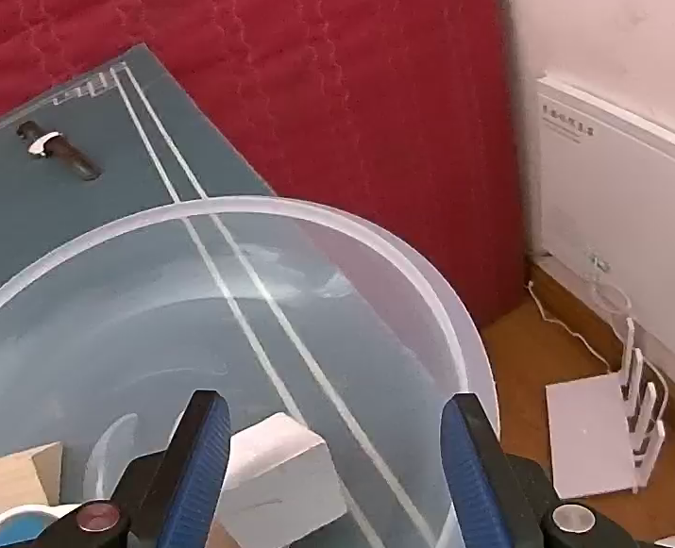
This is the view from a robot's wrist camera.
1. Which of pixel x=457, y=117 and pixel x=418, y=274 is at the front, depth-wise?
Pixel x=418, y=274.
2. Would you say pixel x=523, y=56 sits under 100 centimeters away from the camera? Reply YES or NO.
YES.
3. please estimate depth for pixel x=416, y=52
73.3 centimeters.
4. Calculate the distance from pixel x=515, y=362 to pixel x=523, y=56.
53.8 centimeters.
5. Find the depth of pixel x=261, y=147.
70.3 centimeters.
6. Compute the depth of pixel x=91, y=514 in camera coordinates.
7.5 centimeters.
